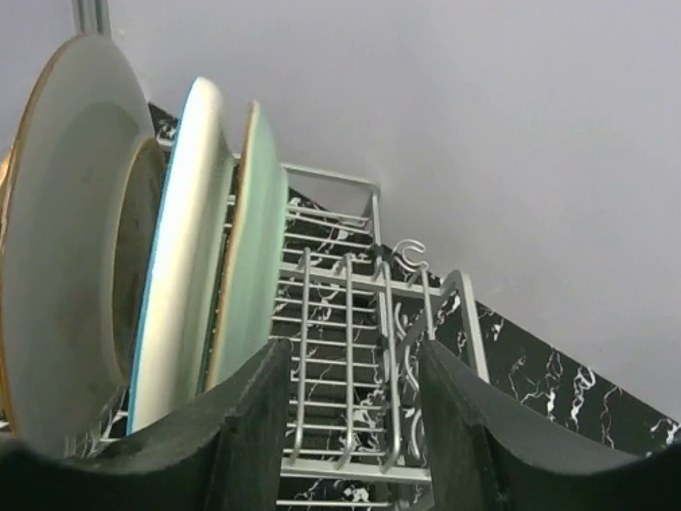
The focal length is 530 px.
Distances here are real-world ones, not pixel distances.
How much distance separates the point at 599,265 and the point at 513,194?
129 millimetres

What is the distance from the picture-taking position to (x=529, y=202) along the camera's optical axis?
58.2cm

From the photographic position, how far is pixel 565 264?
0.609 metres

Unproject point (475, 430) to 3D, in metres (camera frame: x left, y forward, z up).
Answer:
(-0.021, 0.081, -0.028)

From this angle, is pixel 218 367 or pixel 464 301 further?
pixel 464 301

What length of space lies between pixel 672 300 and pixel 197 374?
0.563 m

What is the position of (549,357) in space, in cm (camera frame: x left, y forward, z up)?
(-27.7, 68.1, -13.5)

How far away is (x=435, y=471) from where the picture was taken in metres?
0.117

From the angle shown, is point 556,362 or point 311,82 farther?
point 556,362

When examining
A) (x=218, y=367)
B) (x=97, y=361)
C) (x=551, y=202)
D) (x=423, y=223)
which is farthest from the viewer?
(x=423, y=223)

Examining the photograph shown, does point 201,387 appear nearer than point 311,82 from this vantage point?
Yes

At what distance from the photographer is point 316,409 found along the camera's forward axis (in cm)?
55.2

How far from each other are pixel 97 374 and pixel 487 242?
0.511 meters

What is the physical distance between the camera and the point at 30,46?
66.7 centimetres

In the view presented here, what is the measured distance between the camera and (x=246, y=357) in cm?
22.1

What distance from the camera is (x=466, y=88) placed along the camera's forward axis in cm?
53.8

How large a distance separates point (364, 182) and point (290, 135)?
11.7 centimetres

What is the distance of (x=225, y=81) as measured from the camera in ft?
2.262

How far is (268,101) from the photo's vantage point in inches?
26.56

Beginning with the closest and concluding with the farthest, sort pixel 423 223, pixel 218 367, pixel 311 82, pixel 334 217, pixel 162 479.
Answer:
1. pixel 162 479
2. pixel 218 367
3. pixel 311 82
4. pixel 423 223
5. pixel 334 217

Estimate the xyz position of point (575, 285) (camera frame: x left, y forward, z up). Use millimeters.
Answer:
(-282, 620, -36)

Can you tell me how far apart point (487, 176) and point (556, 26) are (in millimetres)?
171

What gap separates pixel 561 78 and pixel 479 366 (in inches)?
11.77
